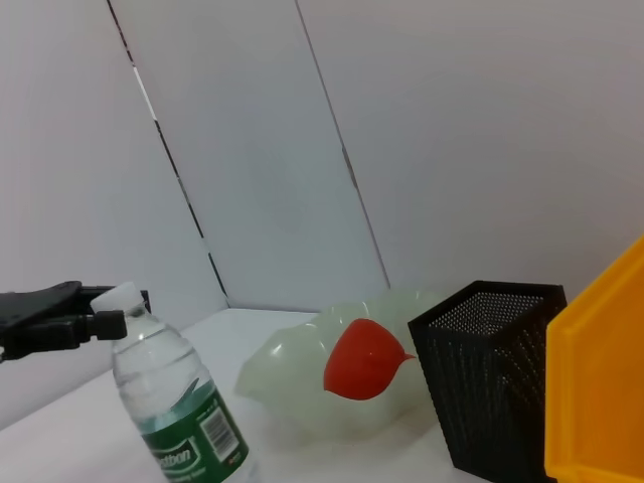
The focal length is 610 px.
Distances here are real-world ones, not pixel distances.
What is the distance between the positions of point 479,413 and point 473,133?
0.855ft

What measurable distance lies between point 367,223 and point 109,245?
0.430m

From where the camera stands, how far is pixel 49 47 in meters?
0.865

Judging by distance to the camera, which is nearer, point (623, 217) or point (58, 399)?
point (623, 217)

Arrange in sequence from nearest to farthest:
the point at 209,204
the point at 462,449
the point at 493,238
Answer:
1. the point at 462,449
2. the point at 493,238
3. the point at 209,204

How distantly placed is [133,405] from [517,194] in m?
0.354

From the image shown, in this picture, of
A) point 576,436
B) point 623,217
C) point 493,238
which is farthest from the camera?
point 493,238

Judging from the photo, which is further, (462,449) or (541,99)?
(541,99)

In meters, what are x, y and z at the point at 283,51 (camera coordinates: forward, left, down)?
(0.686, 0.051, -0.214)

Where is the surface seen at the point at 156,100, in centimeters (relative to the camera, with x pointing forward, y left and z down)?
(93.3, 26.2, -21.7)

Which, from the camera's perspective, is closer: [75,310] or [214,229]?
[75,310]

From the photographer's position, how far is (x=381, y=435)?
49.4 cm

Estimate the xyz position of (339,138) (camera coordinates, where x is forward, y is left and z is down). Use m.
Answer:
(0.673, -0.012, -0.116)

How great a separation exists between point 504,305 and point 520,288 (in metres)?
0.016

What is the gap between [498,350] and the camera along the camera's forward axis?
13.69 inches

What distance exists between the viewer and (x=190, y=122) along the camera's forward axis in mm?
887

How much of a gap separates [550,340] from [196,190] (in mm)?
733

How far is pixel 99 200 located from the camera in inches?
35.56

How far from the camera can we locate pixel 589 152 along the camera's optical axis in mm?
469

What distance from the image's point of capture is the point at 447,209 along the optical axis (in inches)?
23.45

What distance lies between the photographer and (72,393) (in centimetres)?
84.8

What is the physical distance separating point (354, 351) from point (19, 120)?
606 millimetres

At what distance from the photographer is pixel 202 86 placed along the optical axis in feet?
2.719
